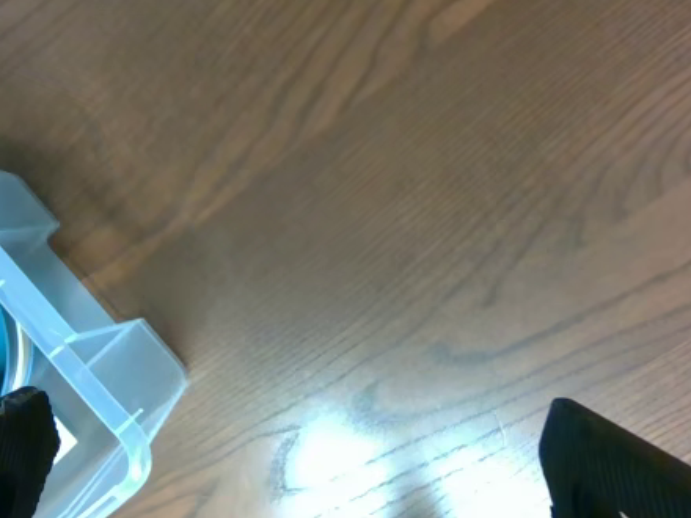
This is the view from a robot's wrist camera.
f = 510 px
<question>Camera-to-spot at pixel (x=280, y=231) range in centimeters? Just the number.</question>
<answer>38.8</answer>
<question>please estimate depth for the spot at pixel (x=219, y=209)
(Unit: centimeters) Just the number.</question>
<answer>38.9</answer>
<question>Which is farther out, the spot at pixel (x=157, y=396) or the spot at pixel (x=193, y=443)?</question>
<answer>spot at pixel (x=193, y=443)</answer>
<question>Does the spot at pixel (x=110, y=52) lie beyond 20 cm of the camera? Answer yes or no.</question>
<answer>Yes</answer>
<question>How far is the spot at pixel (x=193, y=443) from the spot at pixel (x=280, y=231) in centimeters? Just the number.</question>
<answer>19.0</answer>
